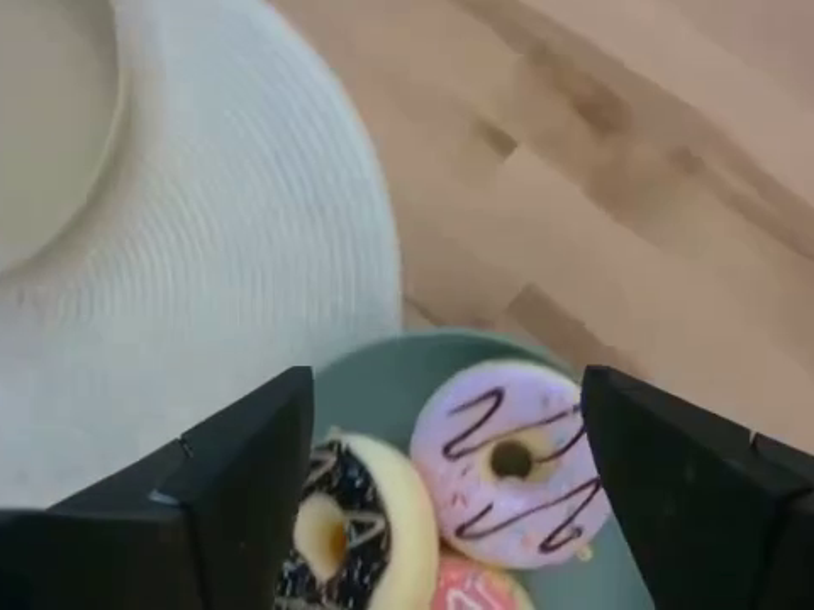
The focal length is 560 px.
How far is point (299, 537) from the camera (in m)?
0.20
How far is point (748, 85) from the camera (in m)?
0.24
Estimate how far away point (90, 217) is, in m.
0.27
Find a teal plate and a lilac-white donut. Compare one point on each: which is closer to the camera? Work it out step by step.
Teal plate: pixel (373, 388), depth ≈ 23.9 cm
Lilac-white donut: pixel (499, 443), depth ≈ 21.4 cm
Depths: 21.4 < 23.9
Closer: lilac-white donut
